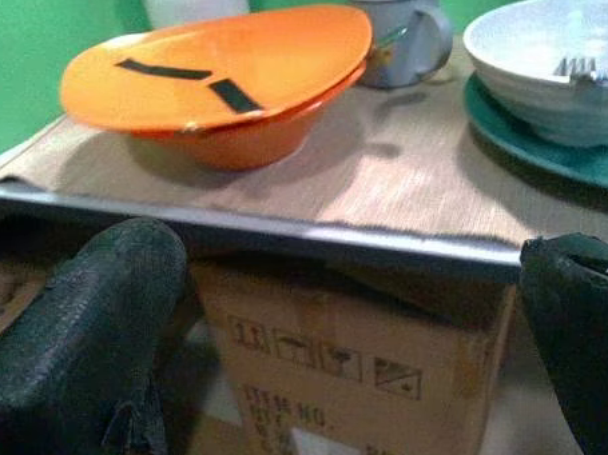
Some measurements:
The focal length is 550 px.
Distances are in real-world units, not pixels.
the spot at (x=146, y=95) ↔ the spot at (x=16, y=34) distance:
18.2 cm
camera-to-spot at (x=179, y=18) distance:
52.3 cm
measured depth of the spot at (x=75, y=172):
42.2 cm
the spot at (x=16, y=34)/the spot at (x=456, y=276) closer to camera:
the spot at (x=456, y=276)
